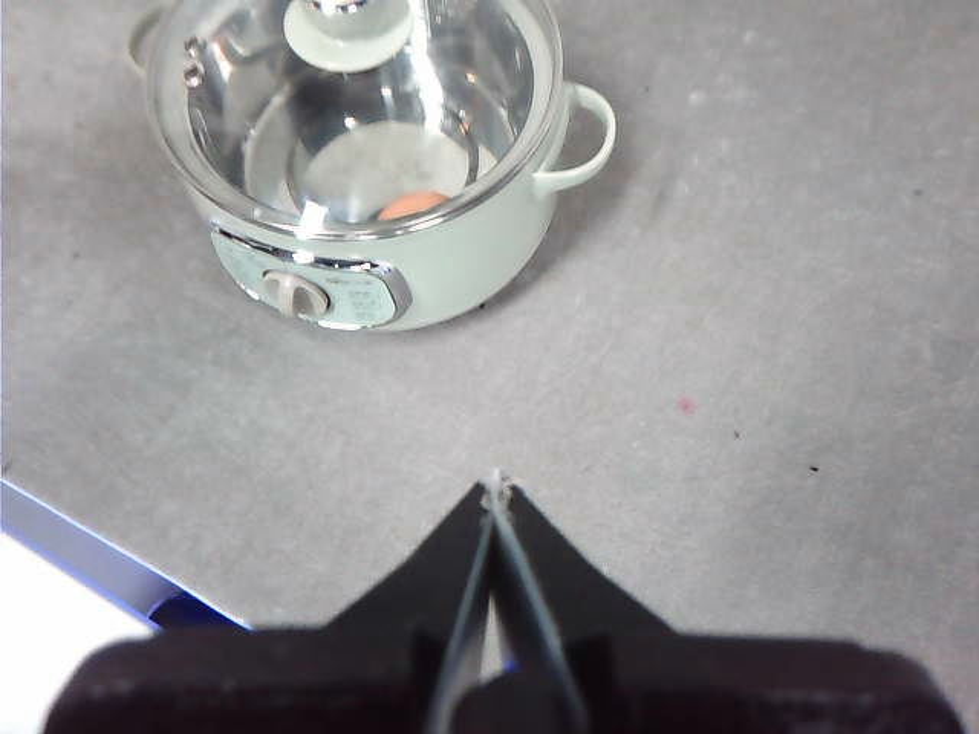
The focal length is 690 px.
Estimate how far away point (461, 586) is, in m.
0.09
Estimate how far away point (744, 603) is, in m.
0.42
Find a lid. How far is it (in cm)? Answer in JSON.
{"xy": [325, 118], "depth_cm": 50.4}
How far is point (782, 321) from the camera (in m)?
0.49
